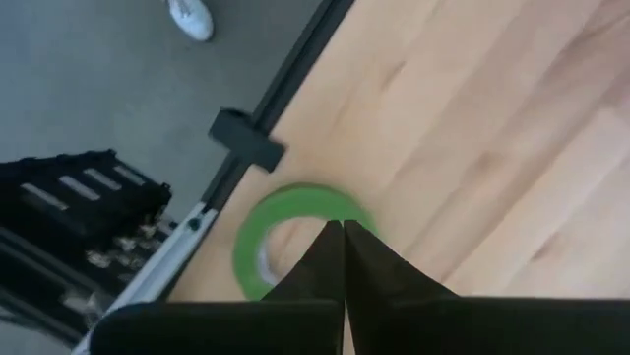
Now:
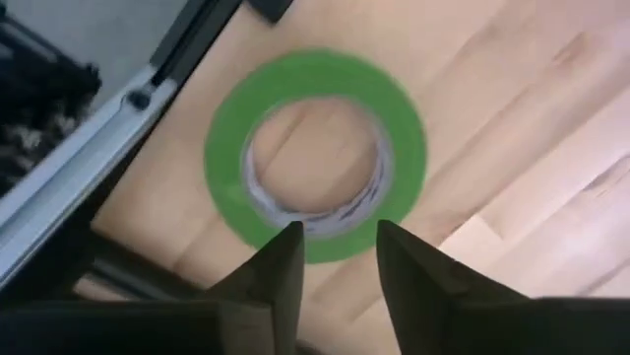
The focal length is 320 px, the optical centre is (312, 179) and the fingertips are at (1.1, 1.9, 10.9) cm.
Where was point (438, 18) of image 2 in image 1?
[376, 156]
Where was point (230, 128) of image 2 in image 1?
[247, 240]
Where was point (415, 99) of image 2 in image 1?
[372, 208]
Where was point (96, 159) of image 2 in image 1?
[171, 264]
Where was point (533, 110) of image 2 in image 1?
[464, 207]
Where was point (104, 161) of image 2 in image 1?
[176, 263]
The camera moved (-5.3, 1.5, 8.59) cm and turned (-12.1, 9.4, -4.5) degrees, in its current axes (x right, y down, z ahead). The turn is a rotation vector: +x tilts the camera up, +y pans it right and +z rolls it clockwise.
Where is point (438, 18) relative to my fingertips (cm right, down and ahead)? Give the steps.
Match in image 1: (376, 156)
Lens distortion: small
Corrected for the turn = (376, 156) rotated by (12.1, -9.4, 4.5) degrees = (328, 90)
Shift in x = 328 - 438 = -110 px
Pixels from centre = 328 - 312 = 16 px
Depth = (focal length · move right - pixels from centre · move ahead) / shift = (320 · (-5.3) - 16 · 8.59) / (-110) = (-1696 - 137.44) / (-110) = -1833.44 / (-110) = 16.7 cm
Right of the camera ≈ 6.7 cm
Down from the camera ≈ -8.5 cm
From the fingertips = (right, down, depth) - fingertips = (6.7, -8.5, 16.7) - (1.1, 1.9, 10.9) = (5.6, -10.4, 5.8) cm
If I closed now, would that point be between the fingertips? no
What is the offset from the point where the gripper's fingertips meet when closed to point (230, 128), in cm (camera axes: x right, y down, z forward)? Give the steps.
Match in image 1: (247, 240)
Lens distortion: small
Corrected for the turn = (247, 240) rotated by (12.1, -9.4, 4.5) degrees = (189, 165)
Shift in x = 189 - 230 = -41 px
Pixels from centre = 189 - 312 = -123 px
Depth = (focal length · move right - pixels from centre · move ahead) / shift = (320 · (-5.3) - (-123) · 8.59) / (-41) = (-1696 - (-1056.57)) / (-41) = -639.43 / (-41) = 15.6 cm
Right of the camera = (x - centre x) · depth / focal length = (230 - 312) · 15.6 / 320 = -4.0 cm
Down from the camera = (y - centre y) · depth / focal length = (128 - 179) · 15.6 / 320 = -2.5 cm
From the fingertips = (right, down, depth) - fingertips = (-4.0, -2.5, 15.6) - (1.1, 1.9, 10.9) = (-5.1, -4.4, 4.7) cm
If I closed now, would that point be between the fingertips? no
